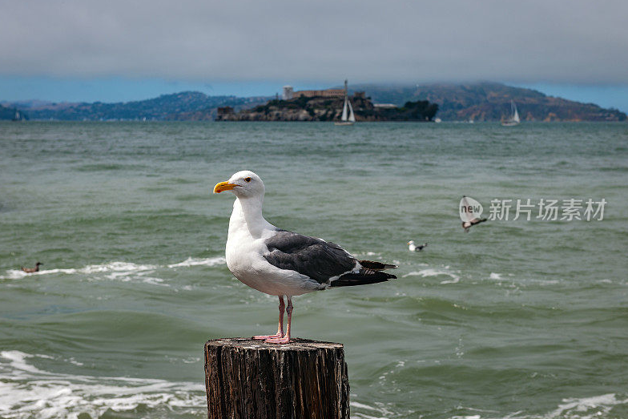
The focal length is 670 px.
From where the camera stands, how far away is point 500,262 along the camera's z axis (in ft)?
42.3

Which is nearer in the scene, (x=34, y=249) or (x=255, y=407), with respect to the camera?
(x=255, y=407)

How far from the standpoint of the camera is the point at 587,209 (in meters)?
19.5

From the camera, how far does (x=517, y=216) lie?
18246 mm

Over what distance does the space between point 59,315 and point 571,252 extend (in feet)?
32.6

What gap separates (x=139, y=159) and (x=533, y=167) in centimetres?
2297

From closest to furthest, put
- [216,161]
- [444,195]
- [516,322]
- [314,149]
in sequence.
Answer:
[516,322]
[444,195]
[216,161]
[314,149]

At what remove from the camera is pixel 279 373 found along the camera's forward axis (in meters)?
3.15

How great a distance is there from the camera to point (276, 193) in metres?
22.7

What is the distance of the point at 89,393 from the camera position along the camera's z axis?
678 cm

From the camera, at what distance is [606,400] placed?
686 cm

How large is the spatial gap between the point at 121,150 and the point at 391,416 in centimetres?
4820

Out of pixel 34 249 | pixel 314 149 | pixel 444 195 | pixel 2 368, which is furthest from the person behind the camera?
pixel 314 149

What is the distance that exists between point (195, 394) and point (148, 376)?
0.74 metres

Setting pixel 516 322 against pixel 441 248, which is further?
pixel 441 248

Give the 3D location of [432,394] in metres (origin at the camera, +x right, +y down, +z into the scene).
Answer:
(1.26, 1.97, 7.13)

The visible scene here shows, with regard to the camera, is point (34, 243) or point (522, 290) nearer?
point (522, 290)

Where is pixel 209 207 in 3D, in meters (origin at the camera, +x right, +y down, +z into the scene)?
(-3.04, -0.07, 19.51)

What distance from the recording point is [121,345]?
845cm

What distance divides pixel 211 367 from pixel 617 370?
5.99 metres

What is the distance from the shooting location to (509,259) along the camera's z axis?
1320 centimetres

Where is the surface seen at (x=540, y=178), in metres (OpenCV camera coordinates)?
(10.06, -1.39, 29.71)

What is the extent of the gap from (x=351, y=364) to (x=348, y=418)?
4.56 meters
